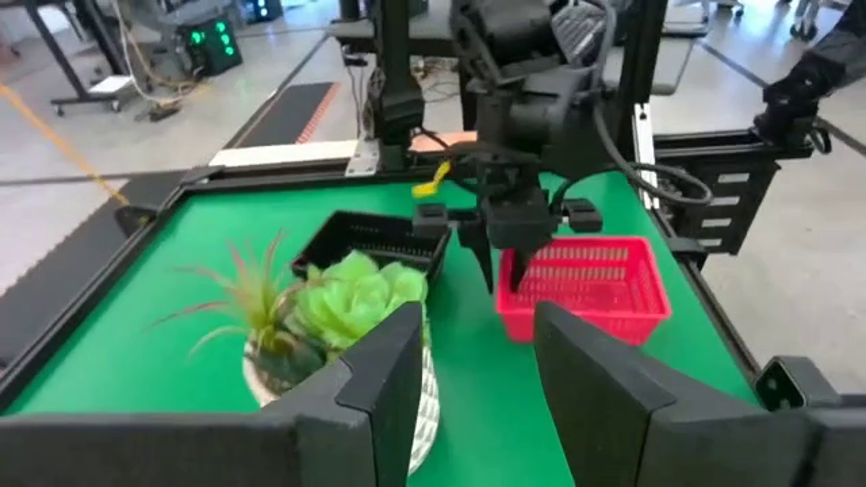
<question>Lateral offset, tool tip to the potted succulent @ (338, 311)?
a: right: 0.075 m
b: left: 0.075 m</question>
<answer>b</answer>
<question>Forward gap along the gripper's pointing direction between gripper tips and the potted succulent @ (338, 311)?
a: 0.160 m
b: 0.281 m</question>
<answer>a</answer>
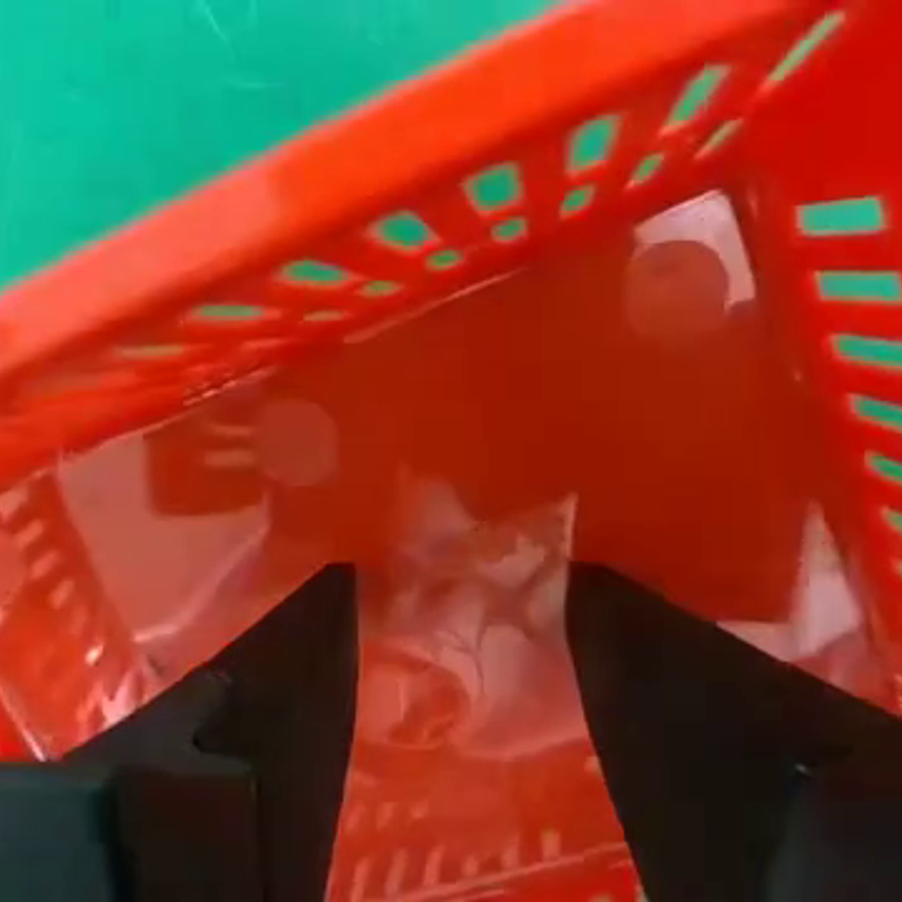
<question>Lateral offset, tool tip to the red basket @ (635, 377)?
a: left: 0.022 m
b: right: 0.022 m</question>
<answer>b</answer>
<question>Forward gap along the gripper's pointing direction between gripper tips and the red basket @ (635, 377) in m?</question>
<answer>0.007 m</answer>
